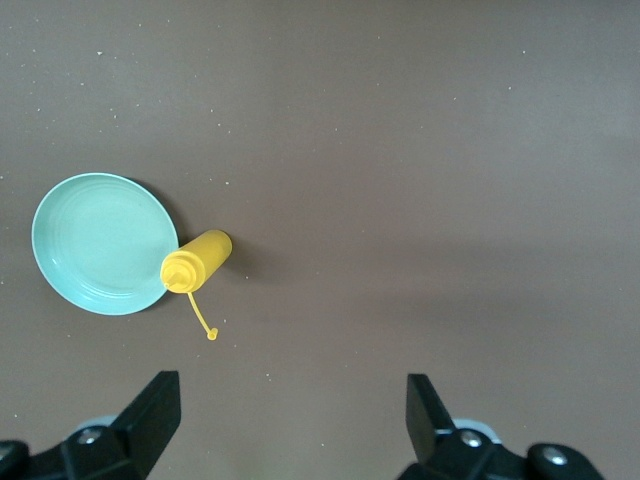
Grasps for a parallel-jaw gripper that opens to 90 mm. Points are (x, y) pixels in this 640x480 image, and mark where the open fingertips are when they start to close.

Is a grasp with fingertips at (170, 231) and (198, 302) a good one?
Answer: Yes

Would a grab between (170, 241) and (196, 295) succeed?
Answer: Yes

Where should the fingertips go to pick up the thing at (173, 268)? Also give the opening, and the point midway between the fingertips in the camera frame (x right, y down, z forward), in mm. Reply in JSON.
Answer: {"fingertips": [[168, 243], [211, 289]], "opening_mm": 68, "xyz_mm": [-146, 27, 427]}

